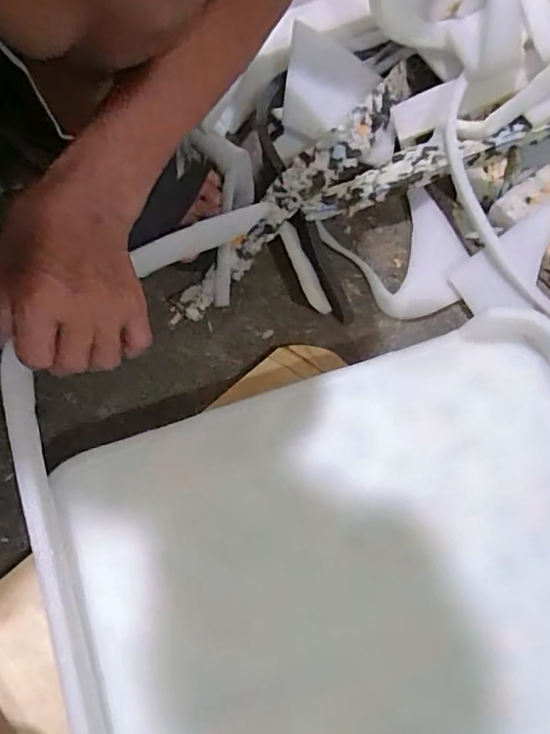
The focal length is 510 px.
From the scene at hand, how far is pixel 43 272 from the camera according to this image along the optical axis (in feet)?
1.121

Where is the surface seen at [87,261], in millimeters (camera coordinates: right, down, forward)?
(-116, -62, 358)

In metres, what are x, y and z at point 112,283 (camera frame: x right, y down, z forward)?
(-0.103, -0.050, 0.364)

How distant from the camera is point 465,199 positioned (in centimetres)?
49.8

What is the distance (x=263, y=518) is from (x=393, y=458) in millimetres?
115

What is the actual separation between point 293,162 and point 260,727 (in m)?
0.502

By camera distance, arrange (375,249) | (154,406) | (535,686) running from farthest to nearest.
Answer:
1. (375,249)
2. (154,406)
3. (535,686)

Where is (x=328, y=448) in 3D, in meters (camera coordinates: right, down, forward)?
(0.046, 0.069, 0.405)

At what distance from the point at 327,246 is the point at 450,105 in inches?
7.17

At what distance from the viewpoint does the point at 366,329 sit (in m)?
0.519

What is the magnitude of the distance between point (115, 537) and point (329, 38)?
52.0 centimetres

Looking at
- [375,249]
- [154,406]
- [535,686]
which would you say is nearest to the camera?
[535,686]

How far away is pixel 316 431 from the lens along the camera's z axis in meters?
0.413

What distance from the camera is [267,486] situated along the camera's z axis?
406 millimetres

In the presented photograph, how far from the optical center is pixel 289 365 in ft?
1.603

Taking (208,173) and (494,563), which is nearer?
(494,563)

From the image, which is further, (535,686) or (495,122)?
(495,122)

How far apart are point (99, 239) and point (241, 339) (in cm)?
18.9

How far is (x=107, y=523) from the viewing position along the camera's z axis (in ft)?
1.293

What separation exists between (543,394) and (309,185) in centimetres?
30.6

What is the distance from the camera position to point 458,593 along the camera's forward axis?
0.349 m

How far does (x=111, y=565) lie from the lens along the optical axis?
0.381 metres

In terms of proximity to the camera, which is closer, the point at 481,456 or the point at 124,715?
the point at 124,715
